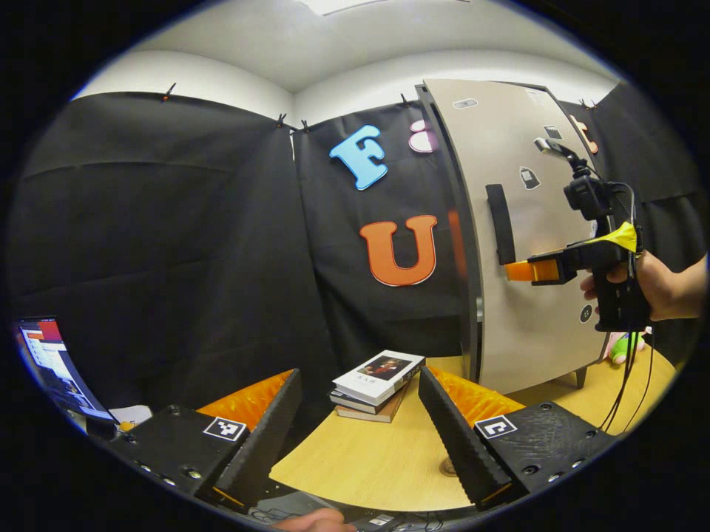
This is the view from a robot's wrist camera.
Prompt: In this photo, does the surface at <254, 207> lie less than 100 cm from the point the shot was taken from? (Y/N)
Response: Y

Prompt: In this photo, does the surface at <228, 185> lie less than 40 cm from the point the shot was taken from? (Y/N)
Response: N

Prompt: In this photo, does the surface at <273, 280> lie less than 100 cm from the point the shot was taken from? (Y/N)
Response: Y

Prompt: In this photo, does the dark vertical handle at <500, 224> lie less than 20 cm from the point the shot was taken from? (Y/N)
Response: N

Prompt: In this photo, does the surface at <429, 312> lie less than 200 cm from the point the shot was taken from? (Y/N)
Response: Y

Prompt: In this photo, does the surface at <515, 188> lie less than 86 cm from the point the shot was taken from? (Y/N)
Response: Y

